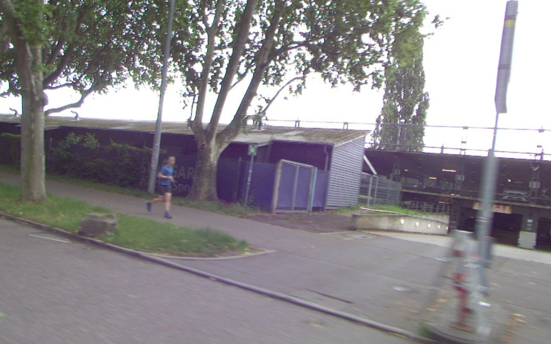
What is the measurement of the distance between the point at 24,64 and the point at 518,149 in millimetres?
29846

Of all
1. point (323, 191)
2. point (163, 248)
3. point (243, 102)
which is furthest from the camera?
point (323, 191)

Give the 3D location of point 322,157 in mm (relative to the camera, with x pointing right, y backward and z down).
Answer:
(2489, -22076, -701)

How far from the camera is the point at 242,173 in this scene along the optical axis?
1869 centimetres

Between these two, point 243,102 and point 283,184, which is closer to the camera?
point 283,184

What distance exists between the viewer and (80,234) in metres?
8.93

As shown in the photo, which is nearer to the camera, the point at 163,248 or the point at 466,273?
the point at 466,273

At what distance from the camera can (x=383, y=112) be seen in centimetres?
6717

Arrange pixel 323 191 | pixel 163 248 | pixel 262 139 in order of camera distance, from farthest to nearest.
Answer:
pixel 262 139
pixel 323 191
pixel 163 248

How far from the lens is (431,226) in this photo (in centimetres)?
2634

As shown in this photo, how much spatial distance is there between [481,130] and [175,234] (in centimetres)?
2794

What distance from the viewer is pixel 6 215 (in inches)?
415

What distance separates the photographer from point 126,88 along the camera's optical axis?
1394 inches

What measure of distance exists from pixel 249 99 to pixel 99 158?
10153 millimetres

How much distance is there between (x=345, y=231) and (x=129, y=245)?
895 centimetres

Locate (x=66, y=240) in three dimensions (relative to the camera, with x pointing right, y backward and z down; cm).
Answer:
(-421, -856, 133)

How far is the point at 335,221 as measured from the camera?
18.0 metres

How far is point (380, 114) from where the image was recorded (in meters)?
67.3

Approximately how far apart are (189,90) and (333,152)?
25.4 ft

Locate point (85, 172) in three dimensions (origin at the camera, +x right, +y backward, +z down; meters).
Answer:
(-11.15, -25.00, 0.00)

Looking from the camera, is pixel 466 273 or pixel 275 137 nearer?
pixel 466 273

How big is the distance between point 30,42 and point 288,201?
1117 centimetres

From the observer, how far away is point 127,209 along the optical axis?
46.9 ft
